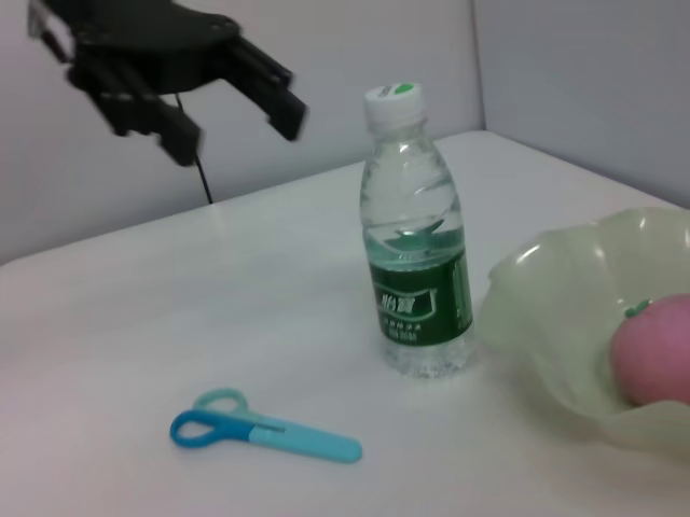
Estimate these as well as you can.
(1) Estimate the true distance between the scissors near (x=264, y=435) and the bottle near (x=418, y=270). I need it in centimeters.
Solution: 13.0cm
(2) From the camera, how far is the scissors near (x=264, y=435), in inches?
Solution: 14.8in
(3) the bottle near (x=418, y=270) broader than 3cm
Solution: Yes
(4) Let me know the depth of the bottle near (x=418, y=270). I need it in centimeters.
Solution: 36.8cm
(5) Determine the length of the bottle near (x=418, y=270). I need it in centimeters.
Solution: 17.6cm
